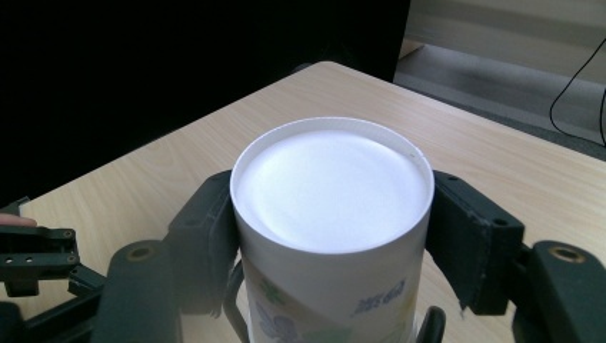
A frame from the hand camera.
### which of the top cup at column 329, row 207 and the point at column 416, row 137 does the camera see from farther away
The point at column 416, row 137.

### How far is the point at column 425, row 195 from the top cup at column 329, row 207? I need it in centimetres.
2.3 centimetres.

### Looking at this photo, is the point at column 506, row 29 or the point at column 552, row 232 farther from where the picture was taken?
The point at column 506, row 29.

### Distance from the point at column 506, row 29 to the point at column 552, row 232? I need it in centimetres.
141.1 centimetres.

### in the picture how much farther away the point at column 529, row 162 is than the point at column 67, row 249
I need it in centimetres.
12.3 centimetres.

